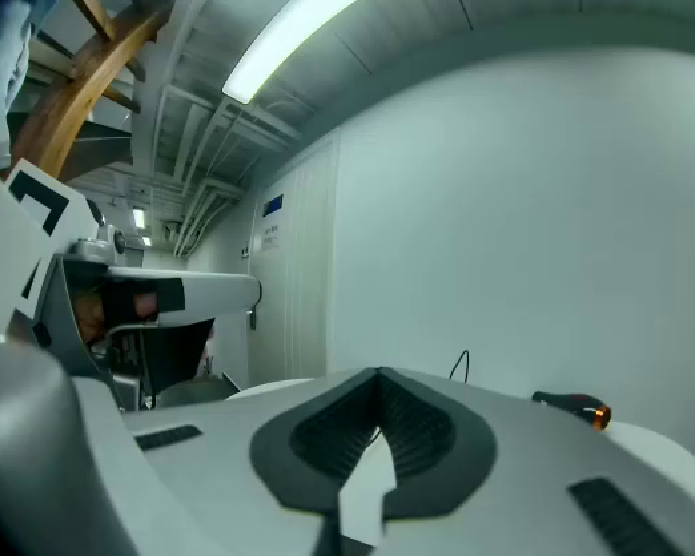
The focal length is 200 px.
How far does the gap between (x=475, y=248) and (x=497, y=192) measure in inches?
7.71

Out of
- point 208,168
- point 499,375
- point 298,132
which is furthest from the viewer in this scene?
point 208,168

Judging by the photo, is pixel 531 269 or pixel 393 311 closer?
pixel 531 269

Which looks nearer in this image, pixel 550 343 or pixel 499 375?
pixel 550 343

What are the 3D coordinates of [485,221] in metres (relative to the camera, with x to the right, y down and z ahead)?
(0.414, -0.173, 0.508)

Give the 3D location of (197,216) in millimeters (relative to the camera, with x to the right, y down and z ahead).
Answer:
(-1729, -679, 2030)

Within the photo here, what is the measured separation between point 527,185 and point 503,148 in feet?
0.529

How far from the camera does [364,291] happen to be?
766 mm

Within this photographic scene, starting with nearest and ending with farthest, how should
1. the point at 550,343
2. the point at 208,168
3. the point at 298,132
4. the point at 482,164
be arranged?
the point at 550,343, the point at 482,164, the point at 298,132, the point at 208,168

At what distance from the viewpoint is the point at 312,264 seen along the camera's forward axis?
96.3cm

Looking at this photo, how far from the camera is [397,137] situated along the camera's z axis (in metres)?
0.735

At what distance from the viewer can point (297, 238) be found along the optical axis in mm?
1058

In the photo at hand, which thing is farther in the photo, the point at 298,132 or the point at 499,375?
the point at 298,132

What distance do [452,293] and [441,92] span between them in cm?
86.4

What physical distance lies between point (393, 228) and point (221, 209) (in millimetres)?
2095

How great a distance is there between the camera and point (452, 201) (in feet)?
1.897

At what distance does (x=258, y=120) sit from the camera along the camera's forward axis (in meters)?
1.113

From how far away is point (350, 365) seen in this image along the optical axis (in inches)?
30.42

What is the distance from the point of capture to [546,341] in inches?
14.71

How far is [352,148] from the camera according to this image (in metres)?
0.891

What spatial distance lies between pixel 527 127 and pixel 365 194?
0.672 m

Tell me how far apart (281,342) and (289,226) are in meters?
0.638

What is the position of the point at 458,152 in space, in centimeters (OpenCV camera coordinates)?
(38.0, -44.9, 56.7)
